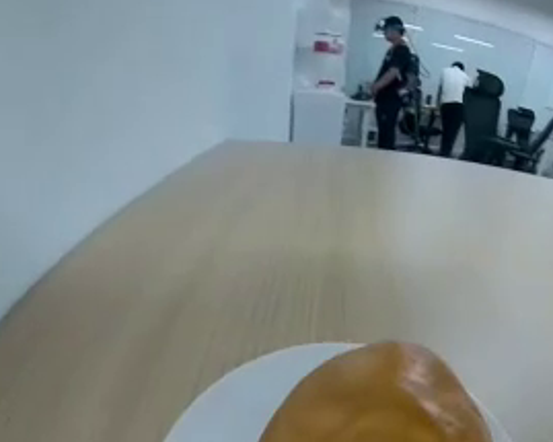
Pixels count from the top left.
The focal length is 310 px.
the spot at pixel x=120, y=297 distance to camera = 21.6 cm
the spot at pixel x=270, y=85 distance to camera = 120.9 cm
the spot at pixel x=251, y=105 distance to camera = 98.2 cm
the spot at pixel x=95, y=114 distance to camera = 33.3 cm
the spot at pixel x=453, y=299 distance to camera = 19.8 cm
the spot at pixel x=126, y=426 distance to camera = 12.2 cm
